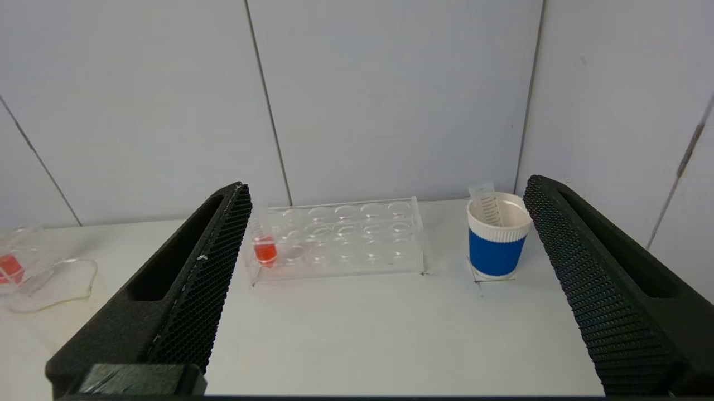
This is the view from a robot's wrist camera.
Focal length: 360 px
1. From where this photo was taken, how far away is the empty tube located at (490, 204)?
45.4 centimeters
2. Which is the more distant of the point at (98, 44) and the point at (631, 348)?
The point at (98, 44)
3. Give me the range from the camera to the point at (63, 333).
37.7 centimeters
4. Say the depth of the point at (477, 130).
57.8 centimeters
